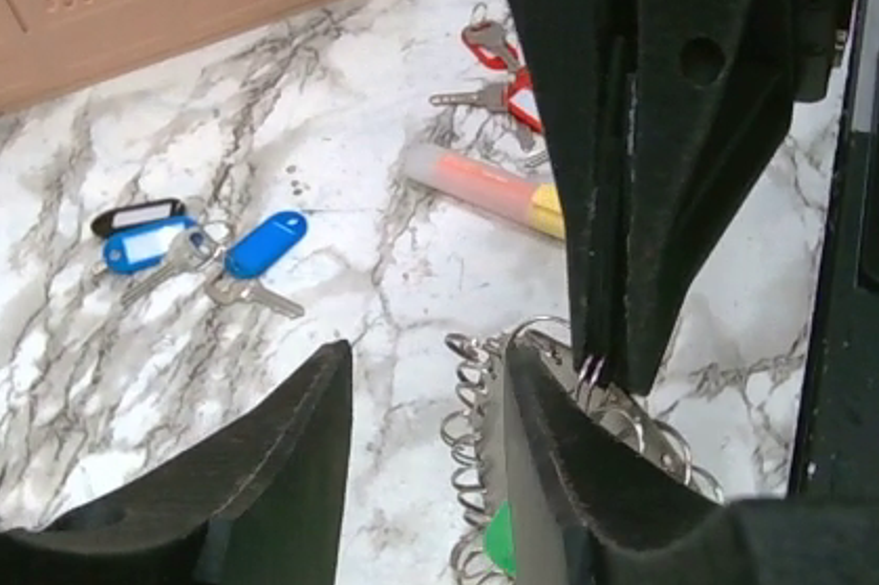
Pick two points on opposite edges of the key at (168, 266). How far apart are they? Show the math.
Real size ~ 5.3 cm
Opposite edges: (121, 298), (213, 237)
Apparent size = sqrt((213 - 121)**2 + (298 - 237)**2) = 110 px
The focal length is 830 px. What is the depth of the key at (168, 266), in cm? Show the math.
Distance from the camera = focal length * real size / apparent size = 830 * 5.3 / 110 = 40.0 cm
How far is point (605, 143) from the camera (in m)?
0.163
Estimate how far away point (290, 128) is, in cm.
47.1
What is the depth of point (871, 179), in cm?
40.8
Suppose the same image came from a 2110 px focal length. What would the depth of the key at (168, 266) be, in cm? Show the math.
Distance from the camera = focal length * real size / apparent size = 2110 * 5.3 / 110 = 101.7 cm
